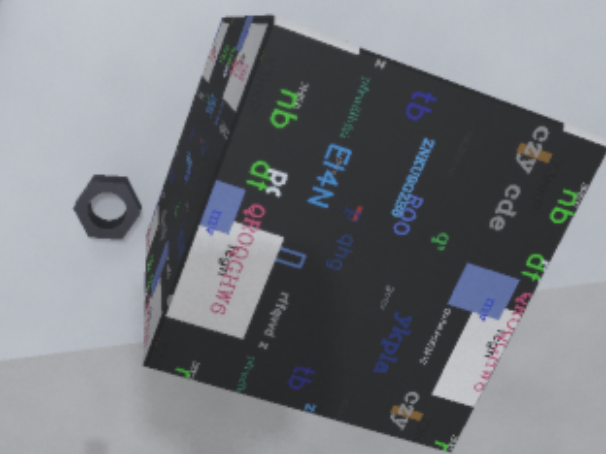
Input: Which sits further from the lens, point x=461, y=342 or the nut at x=100, y=224? Format: JSON
Output: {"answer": "nut at x=100, y=224"}
Input: Work out how far point x=422, y=18 is from the camera's viewpoint. [cm] Format: JSON
Output: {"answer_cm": 21.7}
Input: Is the box at x=352, y=231 more remote from the camera than point x=121, y=278? Format: JSON
Output: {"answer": false}
Input: which is deeper point x=84, y=158 or point x=331, y=323
Format: JSON
Output: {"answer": "point x=84, y=158"}
